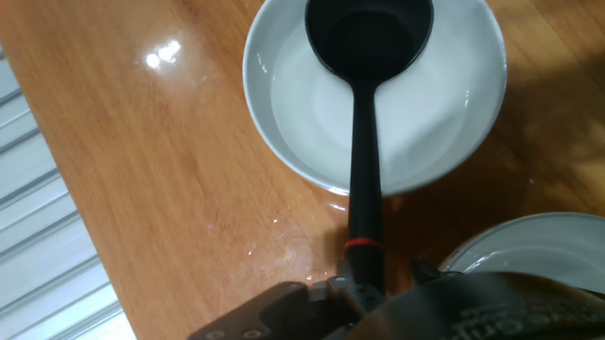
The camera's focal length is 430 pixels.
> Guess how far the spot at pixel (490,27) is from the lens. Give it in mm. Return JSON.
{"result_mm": 288}
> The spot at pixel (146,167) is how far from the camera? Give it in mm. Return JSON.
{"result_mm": 383}
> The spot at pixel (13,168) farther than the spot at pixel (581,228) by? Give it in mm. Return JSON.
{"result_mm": 122}
